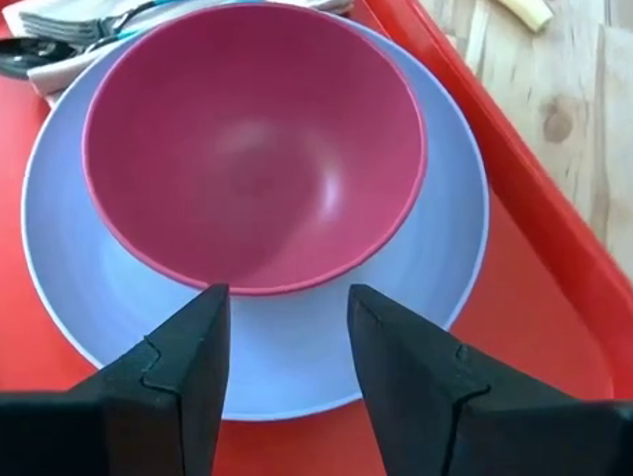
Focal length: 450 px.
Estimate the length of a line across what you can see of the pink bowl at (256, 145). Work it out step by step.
Actual size ≈ 14.8 cm
Edge pixels: (83, 148), (424, 148)
Size in the image = 424 − 83 = 341 px
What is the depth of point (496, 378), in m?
0.06
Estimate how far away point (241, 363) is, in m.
0.23
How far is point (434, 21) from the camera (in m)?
0.34
